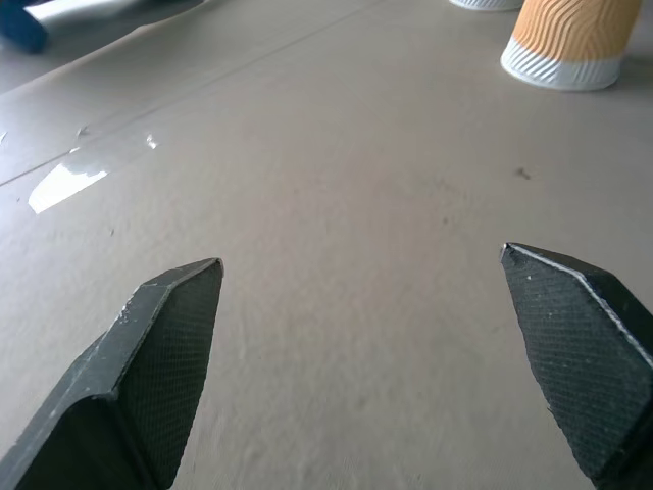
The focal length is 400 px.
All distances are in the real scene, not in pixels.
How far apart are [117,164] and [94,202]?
0.031 meters

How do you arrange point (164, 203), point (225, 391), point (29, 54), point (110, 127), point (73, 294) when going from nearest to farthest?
point (225, 391) → point (73, 294) → point (164, 203) → point (110, 127) → point (29, 54)

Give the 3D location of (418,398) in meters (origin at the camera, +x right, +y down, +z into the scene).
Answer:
(0.028, 0.045, 0.118)

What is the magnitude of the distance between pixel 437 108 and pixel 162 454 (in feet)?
0.711

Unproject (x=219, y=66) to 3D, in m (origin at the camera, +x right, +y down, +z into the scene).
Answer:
(-0.077, -0.131, 0.288)

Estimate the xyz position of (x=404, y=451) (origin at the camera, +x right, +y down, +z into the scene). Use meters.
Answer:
(0.022, 0.056, 0.109)

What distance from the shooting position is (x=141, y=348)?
6.2 centimetres

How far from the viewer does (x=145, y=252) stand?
0.542 feet

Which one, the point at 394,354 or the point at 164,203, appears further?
the point at 164,203

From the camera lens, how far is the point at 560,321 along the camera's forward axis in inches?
3.01

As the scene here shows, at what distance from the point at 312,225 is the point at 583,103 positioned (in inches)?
6.89

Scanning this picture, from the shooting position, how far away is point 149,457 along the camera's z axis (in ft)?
0.203

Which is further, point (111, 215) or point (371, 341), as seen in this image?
point (111, 215)

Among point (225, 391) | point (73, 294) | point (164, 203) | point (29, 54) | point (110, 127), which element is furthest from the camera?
point (29, 54)

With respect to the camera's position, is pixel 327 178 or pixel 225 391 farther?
pixel 327 178

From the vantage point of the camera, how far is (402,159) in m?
0.197

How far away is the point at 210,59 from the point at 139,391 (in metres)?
0.292

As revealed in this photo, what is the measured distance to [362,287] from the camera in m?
0.147

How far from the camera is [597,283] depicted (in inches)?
2.75

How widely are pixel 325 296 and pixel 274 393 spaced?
1.54 inches

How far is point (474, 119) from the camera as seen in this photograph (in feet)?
0.709

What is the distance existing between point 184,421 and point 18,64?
378mm

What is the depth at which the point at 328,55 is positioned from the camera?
285 millimetres
